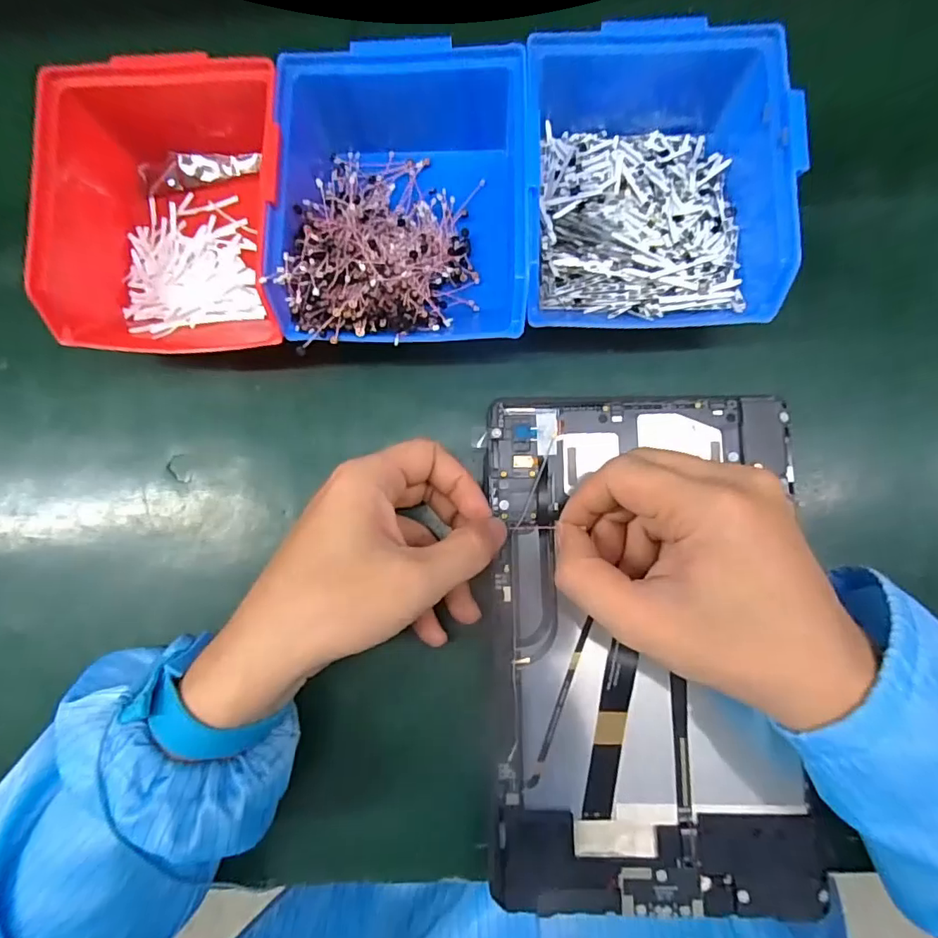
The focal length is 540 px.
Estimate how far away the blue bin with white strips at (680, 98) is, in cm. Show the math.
Opposite edges: (667, 19), (667, 329)
Real size ≈ 16.2 cm
Size in the image = 329 - 19 = 310 px
Distance = focal length * real size / size in the image = 540 * 16.2 / 310 = 28.2 cm
